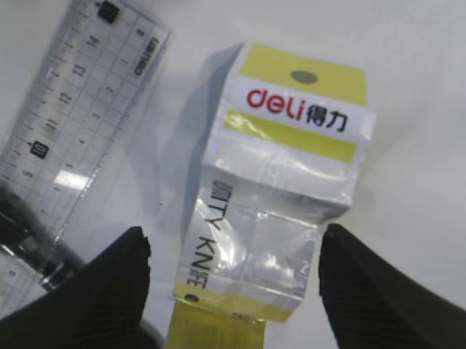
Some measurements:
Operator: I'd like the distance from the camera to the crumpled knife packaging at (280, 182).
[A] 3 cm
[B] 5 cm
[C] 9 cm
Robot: [C] 9 cm
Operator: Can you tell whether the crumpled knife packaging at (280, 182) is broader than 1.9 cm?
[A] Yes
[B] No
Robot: [A] Yes
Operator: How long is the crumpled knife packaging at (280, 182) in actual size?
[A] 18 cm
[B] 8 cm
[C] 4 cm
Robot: [B] 8 cm
